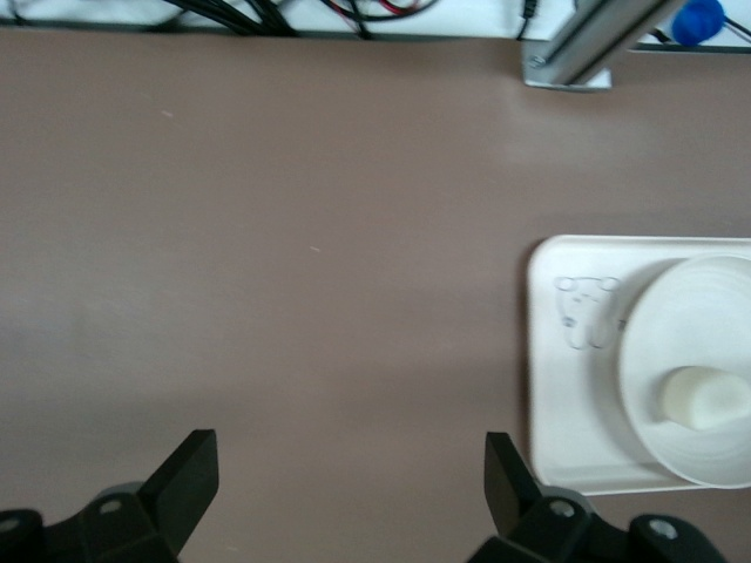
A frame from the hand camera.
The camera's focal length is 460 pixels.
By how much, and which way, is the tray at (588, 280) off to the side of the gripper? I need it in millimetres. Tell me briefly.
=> 194 mm to the right or so.
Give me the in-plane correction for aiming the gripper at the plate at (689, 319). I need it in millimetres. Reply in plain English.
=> 291 mm to the right and 11 mm up in the gripper's frame.
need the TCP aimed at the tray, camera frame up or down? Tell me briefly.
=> That's a move up.
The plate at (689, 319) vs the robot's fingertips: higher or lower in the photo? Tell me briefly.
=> In the photo, the plate at (689, 319) appears higher than the robot's fingertips.
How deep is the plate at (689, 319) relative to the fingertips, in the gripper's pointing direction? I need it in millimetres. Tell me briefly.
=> 247 mm.
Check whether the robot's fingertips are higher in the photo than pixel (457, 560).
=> Yes.
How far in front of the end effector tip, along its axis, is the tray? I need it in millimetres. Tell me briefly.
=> 239 mm from the fingertips.
